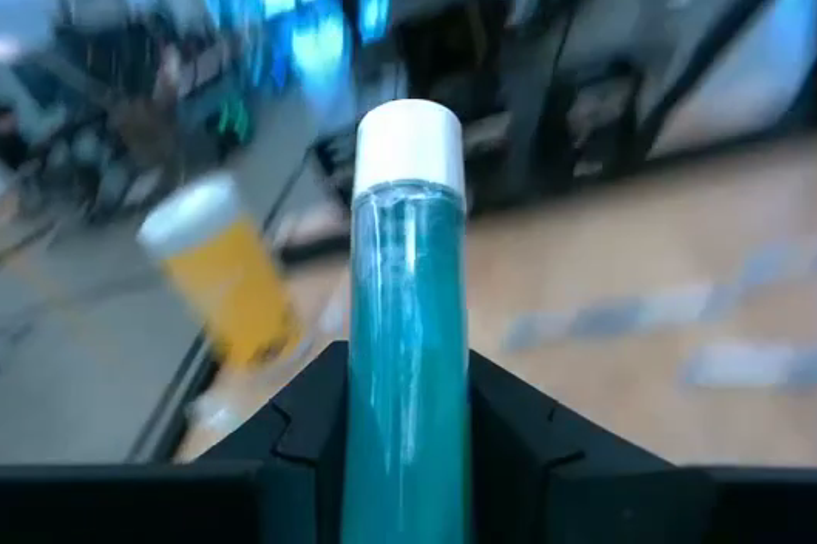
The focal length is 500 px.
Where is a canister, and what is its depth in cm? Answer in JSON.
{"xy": [216, 282], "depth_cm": 50.4}
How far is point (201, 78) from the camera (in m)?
4.666
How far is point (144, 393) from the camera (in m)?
2.222
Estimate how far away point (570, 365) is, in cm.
43.5
